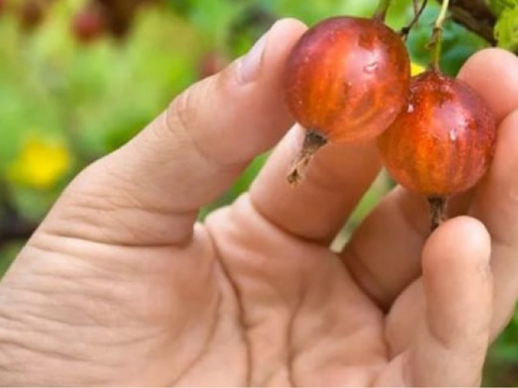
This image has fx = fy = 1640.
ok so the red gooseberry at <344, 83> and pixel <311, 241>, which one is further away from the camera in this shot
Farther: pixel <311, 241>
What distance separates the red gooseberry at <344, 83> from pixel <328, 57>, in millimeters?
I get 7 mm.
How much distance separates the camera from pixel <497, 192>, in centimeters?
Its depth is about 33.1 cm.
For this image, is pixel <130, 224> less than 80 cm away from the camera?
yes
